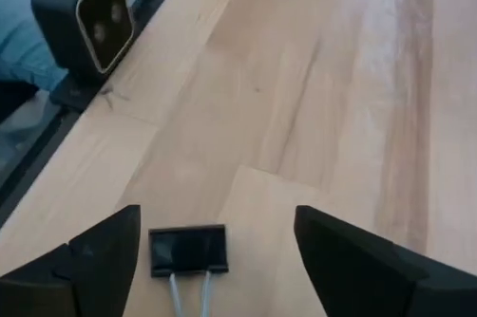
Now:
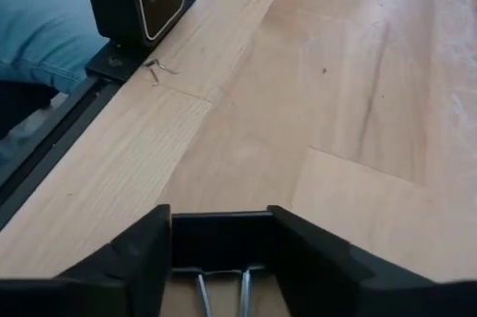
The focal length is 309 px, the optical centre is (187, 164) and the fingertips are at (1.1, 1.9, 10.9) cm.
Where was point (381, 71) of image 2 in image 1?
[307, 88]
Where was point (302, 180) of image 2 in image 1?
[231, 193]
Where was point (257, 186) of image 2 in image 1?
[195, 200]
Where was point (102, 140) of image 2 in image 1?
[70, 165]
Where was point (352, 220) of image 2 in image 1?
[271, 226]
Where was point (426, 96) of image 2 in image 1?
[343, 110]
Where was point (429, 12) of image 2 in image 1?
[356, 27]
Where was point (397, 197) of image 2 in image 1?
[306, 203]
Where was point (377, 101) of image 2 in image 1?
[300, 116]
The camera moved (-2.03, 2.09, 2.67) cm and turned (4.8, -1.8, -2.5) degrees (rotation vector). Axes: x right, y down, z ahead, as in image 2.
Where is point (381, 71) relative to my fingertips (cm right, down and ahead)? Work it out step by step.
Match in image 1: (307, 88)
Lens distortion: small
With the camera's turn undone = (307, 88) rotated by (-4.8, 1.8, 2.5) degrees = (319, 120)
Parallax in x = 319 - 381 = -62 px
Pixels from centre = 319 - 187 = 132 px
Depth = (focal length * move right - pixels from centre * move ahead) / parallax = (309 * (-2.03) - 132 * 2.67) / (-62) = (-627.27 - 352.44) / (-62) = -979.71 / (-62) = 15.8 cm
Right of the camera ≈ 10.1 cm
Down from the camera ≈ -4.8 cm
Offset = (right, down, depth) - fingertips = (10.1, -4.8, 15.8) - (1.1, 1.9, 10.9) = (9.0, -6.7, 4.9) cm
Between the fingers? no
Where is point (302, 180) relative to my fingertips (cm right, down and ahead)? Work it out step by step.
Match in image 1: (231, 193)
Lens distortion: small
With the camera's turn undone = (231, 193) rotated by (-4.8, 1.8, 2.5) degrees = (240, 222)
Parallax in x = 240 - 302 = -62 px
Pixels from centre = 240 - 187 = 53 px
Depth = (focal length * move right - pixels from centre * move ahead) / parallax = (309 * (-2.03) - 53 * 2.67) / (-62) = (-627.27 - 141.51) / (-62) = -768.78 / (-62) = 12.4 cm
Right of the camera = (x - centre x) * depth / focal length = (302 - 187) * 12.4 / 309 = 4.6 cm
Down from the camera = (y - centre y) * depth / focal length = (180 - 164) * 12.4 / 309 = 0.6 cm
Offset = (right, down, depth) - fingertips = (4.6, 0.6, 12.4) - (1.1, 1.9, 10.9) = (3.5, -1.3, 1.5) cm
Between the fingers? no
